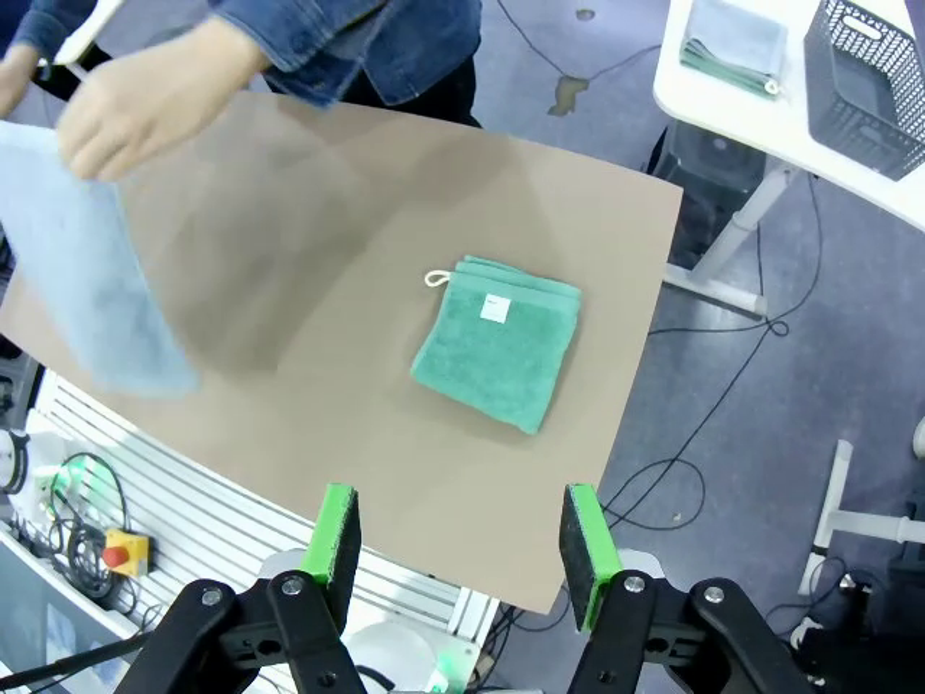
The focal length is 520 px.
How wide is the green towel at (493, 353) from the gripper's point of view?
My estimate is 16.0 cm.
